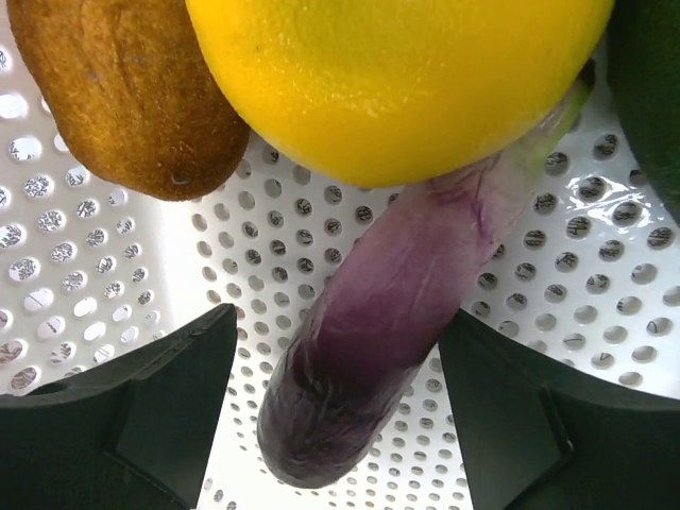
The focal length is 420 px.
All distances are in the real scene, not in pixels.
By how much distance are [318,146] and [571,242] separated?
89mm

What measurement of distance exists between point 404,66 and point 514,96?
0.019 meters

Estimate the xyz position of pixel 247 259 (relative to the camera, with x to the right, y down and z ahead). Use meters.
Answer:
(-0.036, 0.000, 0.162)

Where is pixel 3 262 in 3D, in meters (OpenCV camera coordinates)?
(-0.096, 0.001, 0.117)

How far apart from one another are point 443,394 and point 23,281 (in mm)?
152

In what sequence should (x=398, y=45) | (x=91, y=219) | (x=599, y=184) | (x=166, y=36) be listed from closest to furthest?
(x=398, y=45) < (x=166, y=36) < (x=599, y=184) < (x=91, y=219)

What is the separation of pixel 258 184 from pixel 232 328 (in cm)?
5.0

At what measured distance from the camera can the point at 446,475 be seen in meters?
0.194

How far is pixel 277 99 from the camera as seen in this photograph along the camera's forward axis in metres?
0.071

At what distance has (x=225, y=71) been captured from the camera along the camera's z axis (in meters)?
0.073

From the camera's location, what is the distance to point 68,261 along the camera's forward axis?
0.135 meters

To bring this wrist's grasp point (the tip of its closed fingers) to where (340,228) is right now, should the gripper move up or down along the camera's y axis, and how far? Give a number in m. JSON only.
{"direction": "up", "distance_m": 0.030}

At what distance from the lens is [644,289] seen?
0.124m

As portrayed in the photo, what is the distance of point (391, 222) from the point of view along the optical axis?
0.340 feet

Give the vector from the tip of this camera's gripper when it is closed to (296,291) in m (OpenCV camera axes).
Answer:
(-0.015, -0.007, 0.014)

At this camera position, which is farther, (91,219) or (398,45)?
(91,219)

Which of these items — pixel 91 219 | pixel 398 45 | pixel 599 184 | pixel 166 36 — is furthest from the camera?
pixel 91 219

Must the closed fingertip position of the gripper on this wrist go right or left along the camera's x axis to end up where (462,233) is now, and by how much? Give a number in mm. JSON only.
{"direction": "right", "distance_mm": 30}

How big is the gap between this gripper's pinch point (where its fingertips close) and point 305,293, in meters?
0.019

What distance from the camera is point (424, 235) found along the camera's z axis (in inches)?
3.91

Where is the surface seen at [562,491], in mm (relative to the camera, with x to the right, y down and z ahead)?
(37, 39, 69)

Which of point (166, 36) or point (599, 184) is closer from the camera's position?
point (166, 36)

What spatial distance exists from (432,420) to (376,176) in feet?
0.442

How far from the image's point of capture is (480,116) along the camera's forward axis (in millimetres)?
67

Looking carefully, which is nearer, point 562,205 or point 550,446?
point 550,446

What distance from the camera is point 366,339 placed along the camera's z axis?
10.5cm
